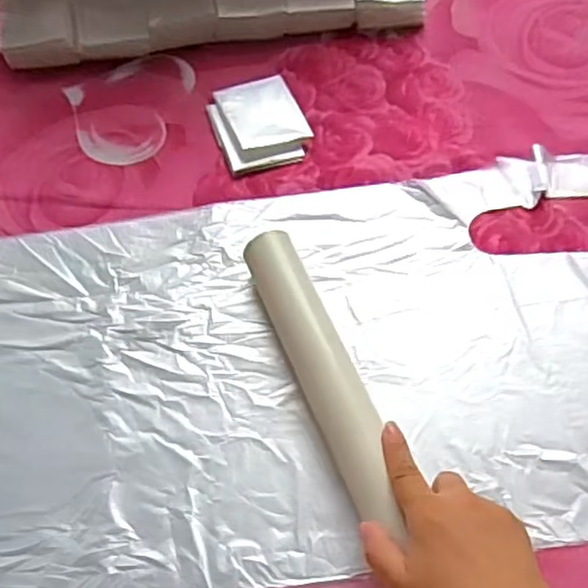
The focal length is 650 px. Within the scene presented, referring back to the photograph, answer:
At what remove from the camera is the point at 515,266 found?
50.2 cm

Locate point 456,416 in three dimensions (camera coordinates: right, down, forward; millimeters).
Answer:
(116, 89, 448)

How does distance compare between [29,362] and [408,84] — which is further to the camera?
[408,84]

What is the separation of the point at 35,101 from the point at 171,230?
0.646 feet

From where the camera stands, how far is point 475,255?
0.51 metres

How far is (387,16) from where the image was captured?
0.64m

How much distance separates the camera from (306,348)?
45.5cm

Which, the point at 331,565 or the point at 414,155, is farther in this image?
the point at 414,155

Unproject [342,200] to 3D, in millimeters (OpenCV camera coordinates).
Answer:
(40, -71, 551)

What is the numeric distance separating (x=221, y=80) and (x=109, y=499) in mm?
384

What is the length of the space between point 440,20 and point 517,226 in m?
0.24

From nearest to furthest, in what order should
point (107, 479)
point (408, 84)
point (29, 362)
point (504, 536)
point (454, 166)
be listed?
point (504, 536) → point (107, 479) → point (29, 362) → point (454, 166) → point (408, 84)

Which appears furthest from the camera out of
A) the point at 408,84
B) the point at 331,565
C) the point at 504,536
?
the point at 408,84

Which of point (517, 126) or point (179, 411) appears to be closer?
point (179, 411)

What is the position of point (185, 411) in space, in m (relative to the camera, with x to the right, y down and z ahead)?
(-0.078, 0.087, 0.461)

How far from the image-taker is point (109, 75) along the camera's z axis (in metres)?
0.64

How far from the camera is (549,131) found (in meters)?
0.57

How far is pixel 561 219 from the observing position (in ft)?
1.72

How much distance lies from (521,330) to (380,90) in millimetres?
263

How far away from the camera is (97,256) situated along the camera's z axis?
534 mm

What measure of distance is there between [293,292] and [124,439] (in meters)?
0.16

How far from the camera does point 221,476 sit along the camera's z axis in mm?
435

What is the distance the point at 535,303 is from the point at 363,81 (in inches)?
10.43
